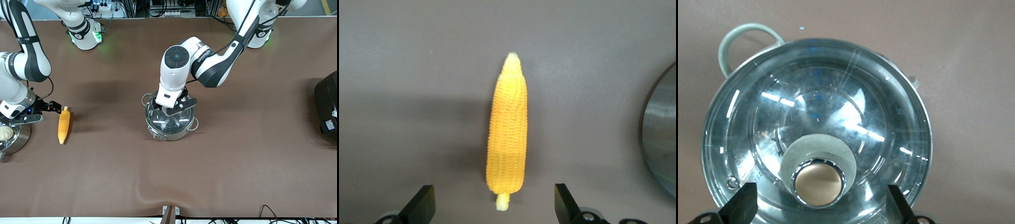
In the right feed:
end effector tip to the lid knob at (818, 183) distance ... 1 cm
